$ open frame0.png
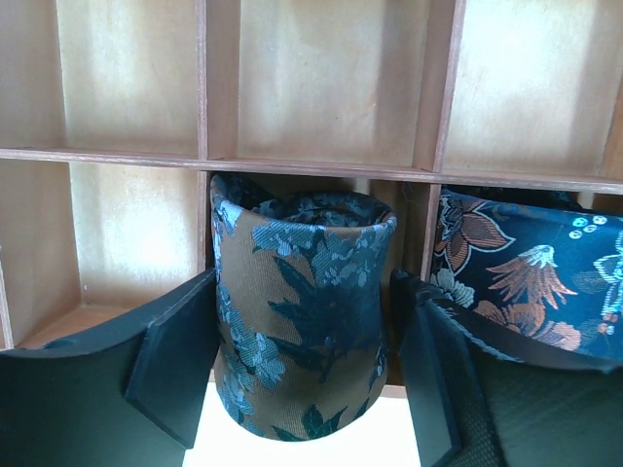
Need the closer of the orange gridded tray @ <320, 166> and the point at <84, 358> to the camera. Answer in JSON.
{"result": "point at <84, 358>"}
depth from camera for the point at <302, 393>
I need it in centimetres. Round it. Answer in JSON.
{"result_cm": 11}
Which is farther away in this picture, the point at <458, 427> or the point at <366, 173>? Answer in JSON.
{"result": "point at <366, 173>"}
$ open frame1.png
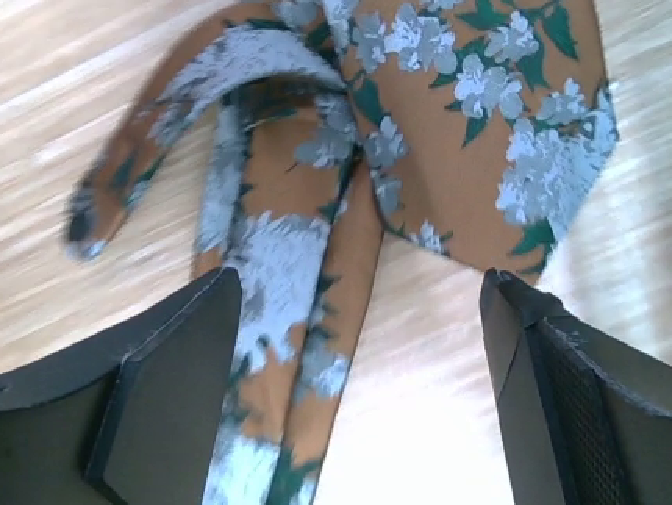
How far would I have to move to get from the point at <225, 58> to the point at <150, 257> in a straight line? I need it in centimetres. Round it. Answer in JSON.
{"result_cm": 8}
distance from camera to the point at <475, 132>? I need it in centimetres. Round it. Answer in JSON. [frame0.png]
{"result_cm": 17}
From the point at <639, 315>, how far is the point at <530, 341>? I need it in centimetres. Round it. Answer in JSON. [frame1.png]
{"result_cm": 11}
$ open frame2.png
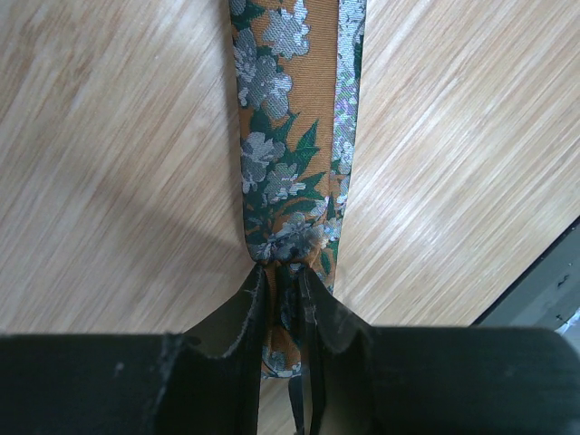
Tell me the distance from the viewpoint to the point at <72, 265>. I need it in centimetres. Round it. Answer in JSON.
{"result_cm": 12}
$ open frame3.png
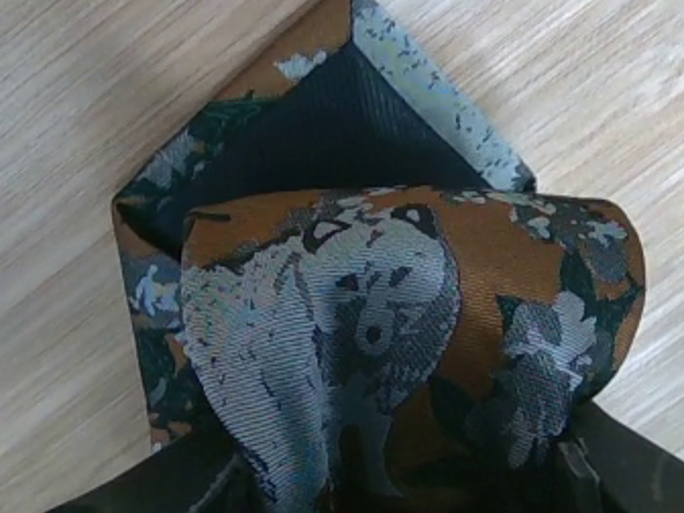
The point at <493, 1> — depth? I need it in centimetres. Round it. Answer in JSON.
{"result_cm": 14}
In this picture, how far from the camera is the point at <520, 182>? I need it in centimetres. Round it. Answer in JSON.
{"result_cm": 15}
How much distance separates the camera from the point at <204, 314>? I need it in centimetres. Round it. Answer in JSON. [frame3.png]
{"result_cm": 10}
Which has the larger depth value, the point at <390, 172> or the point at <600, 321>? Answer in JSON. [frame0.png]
{"result": "point at <390, 172>"}
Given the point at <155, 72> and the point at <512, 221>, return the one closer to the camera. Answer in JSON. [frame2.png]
{"result": "point at <155, 72>"}
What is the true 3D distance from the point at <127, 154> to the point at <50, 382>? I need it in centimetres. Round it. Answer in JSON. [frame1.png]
{"result_cm": 11}
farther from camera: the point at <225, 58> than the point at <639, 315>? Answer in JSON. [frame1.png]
{"result": false}
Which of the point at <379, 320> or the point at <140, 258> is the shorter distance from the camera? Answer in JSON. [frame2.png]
{"result": "point at <140, 258>"}
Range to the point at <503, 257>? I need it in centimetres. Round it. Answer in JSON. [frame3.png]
{"result_cm": 10}
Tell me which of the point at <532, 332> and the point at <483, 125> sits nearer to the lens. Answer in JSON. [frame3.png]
{"result": "point at <532, 332>"}
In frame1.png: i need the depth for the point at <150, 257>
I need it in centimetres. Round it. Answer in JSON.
{"result_cm": 21}
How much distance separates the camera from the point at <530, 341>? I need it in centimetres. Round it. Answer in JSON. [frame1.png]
{"result_cm": 11}
